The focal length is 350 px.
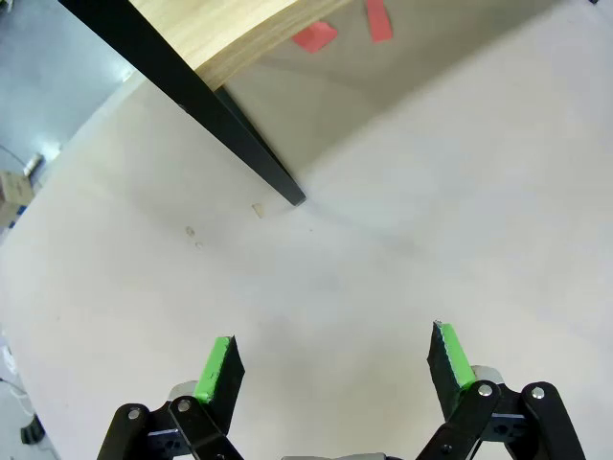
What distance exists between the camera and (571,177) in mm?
216

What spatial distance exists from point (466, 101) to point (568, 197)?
110 mm

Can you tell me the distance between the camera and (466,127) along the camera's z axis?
0.237 metres

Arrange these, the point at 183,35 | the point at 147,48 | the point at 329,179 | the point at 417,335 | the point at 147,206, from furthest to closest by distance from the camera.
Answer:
the point at 147,206, the point at 329,179, the point at 417,335, the point at 183,35, the point at 147,48

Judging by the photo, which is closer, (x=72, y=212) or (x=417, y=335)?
(x=417, y=335)

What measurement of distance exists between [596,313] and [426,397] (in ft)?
0.493

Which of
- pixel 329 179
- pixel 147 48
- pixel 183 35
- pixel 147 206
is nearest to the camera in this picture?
pixel 147 48

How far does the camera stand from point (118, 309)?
0.271m

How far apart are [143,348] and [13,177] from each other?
1.939m

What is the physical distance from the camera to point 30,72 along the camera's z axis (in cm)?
148.6

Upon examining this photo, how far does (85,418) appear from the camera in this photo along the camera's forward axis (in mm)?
267

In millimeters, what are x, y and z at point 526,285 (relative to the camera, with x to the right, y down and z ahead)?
(155, 36, 215)

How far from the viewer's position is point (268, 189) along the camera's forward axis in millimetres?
259

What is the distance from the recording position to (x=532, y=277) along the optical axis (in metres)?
0.214

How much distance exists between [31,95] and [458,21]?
7.696 ft

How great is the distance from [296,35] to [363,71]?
72mm

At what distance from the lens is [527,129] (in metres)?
0.227

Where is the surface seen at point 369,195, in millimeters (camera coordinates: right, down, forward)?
(42, -28, 244)

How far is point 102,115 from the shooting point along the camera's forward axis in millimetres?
1410

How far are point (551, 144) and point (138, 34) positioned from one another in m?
0.279

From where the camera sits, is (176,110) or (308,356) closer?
(308,356)

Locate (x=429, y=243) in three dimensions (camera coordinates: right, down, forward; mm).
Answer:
(83, 6, 232)

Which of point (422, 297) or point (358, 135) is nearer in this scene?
point (422, 297)
